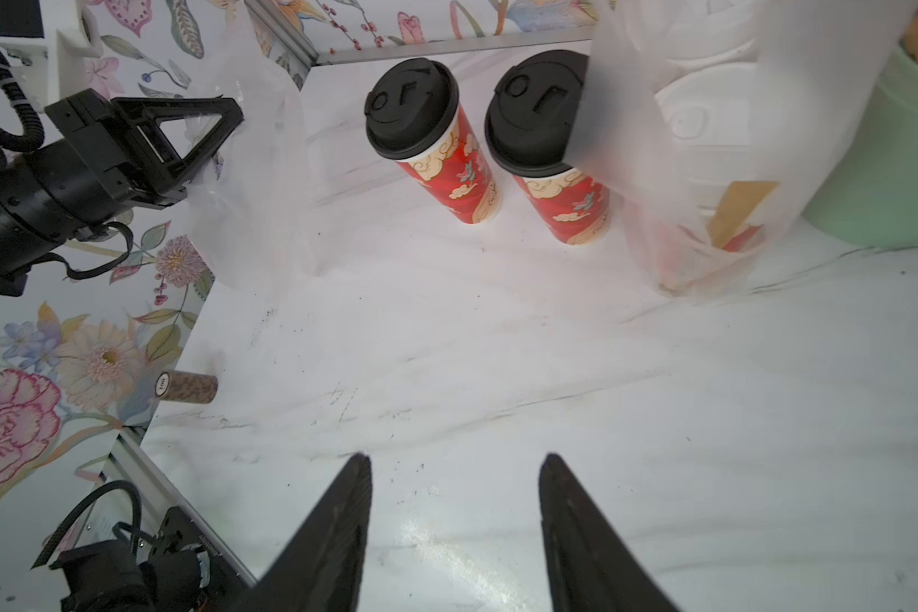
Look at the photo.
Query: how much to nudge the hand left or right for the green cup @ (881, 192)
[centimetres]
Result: Right: 27.6 centimetres
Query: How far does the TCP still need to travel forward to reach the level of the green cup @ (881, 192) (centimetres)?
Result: Around 17.3 centimetres
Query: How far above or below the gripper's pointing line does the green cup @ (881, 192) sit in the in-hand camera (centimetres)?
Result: Up: 2.1 centimetres
